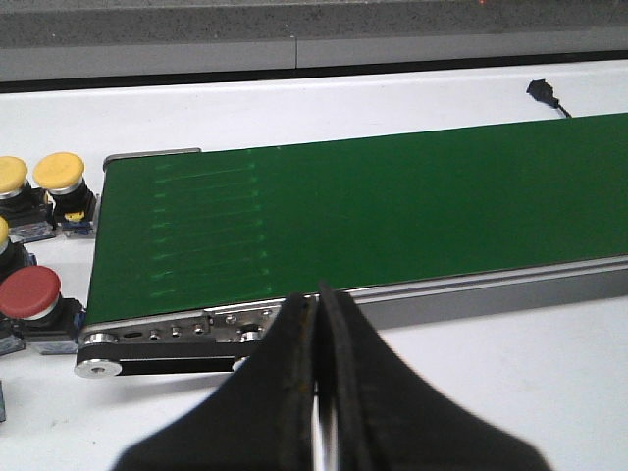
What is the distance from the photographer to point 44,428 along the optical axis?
1.103 feet

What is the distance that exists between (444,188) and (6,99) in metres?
0.488

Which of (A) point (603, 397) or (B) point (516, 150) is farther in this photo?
(B) point (516, 150)

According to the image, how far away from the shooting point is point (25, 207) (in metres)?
0.399

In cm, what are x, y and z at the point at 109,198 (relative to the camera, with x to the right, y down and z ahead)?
(-16.0, -1.2, 37.6)

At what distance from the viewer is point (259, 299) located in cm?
32.6

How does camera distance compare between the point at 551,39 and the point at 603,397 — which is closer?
the point at 603,397

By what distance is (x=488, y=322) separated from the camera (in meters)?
0.397

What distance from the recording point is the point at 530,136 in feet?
1.428

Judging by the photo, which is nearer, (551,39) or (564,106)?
(564,106)

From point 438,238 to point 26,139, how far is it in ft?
1.409

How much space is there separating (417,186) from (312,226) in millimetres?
96

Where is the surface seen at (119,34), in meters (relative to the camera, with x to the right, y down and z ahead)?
(-0.208, -0.190, 0.515)

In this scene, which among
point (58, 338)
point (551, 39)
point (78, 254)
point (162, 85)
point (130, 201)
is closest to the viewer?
point (58, 338)

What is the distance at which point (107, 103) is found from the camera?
54.5 cm

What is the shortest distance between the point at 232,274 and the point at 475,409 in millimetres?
203

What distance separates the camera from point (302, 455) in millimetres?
66

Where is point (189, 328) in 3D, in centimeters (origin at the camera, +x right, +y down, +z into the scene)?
(-8.3, 7.6, 32.2)

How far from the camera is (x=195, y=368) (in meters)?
0.331

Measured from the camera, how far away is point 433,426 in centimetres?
6.4

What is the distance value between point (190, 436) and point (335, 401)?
1.43 inches

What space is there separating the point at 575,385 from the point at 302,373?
1.194 ft

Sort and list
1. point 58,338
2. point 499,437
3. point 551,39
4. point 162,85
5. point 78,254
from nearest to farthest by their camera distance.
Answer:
point 499,437 → point 58,338 → point 78,254 → point 162,85 → point 551,39
